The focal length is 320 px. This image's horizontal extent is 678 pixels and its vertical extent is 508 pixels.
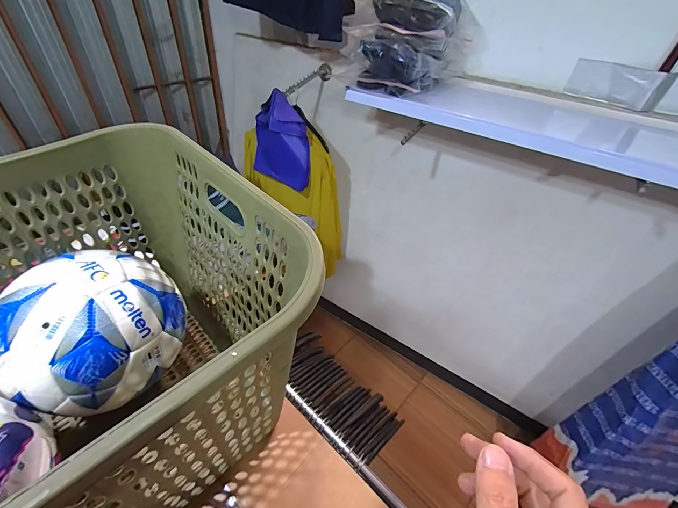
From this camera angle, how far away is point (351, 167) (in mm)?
1465

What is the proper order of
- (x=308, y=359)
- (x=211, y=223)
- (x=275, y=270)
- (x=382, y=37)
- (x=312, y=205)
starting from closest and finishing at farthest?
(x=275, y=270), (x=211, y=223), (x=308, y=359), (x=382, y=37), (x=312, y=205)

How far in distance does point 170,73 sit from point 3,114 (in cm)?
74.7

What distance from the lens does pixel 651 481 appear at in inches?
40.41

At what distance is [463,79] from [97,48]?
1573 mm

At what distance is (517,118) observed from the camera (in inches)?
41.92

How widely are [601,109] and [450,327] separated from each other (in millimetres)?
936

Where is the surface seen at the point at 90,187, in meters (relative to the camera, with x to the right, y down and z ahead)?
(-0.346, -0.093, 0.442)

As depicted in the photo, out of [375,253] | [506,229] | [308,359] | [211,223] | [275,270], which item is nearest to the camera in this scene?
[275,270]

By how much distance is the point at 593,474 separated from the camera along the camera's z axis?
101.3 cm

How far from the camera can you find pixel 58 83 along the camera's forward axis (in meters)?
1.425

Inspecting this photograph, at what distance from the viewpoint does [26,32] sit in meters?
1.268

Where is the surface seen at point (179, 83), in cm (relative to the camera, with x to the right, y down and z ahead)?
(-84.4, -90.2, 167.7)

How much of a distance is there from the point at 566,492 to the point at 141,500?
1.003ft

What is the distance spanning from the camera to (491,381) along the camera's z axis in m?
1.371

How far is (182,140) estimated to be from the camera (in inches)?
16.28

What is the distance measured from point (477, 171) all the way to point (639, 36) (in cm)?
51.3

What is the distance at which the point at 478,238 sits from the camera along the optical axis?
1262mm

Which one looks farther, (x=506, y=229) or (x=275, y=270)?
(x=506, y=229)

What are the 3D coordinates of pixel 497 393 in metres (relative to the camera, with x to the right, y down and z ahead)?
(0.699, 0.620, 1.400)

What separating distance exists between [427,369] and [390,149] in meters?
1.058

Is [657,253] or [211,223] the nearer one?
[211,223]

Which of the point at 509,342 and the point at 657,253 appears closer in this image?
the point at 657,253
